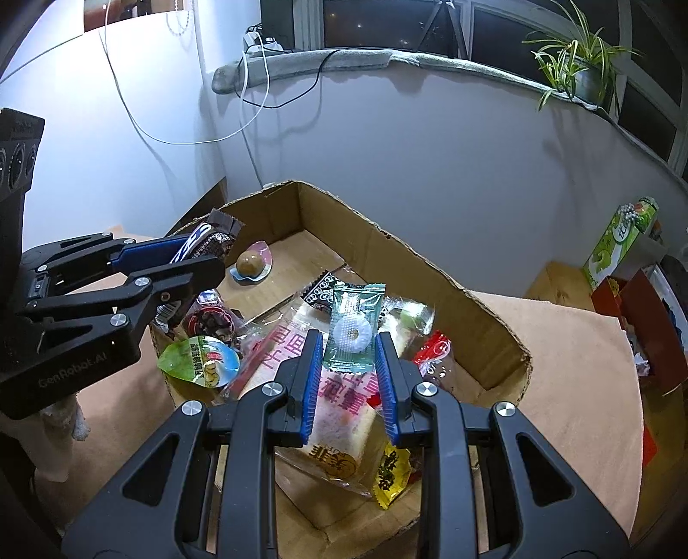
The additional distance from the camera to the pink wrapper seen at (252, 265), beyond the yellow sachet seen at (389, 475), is 122 millimetres.
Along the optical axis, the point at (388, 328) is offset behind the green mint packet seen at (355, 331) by 42 millimetres.
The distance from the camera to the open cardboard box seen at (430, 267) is 168 millimetres.
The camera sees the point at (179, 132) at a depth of 469 millimetres.
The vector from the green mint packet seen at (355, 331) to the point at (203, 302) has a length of 110 millimetres.
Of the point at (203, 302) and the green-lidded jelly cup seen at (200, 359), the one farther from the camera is the point at (203, 302).
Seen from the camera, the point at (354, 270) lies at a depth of 244 millimetres.
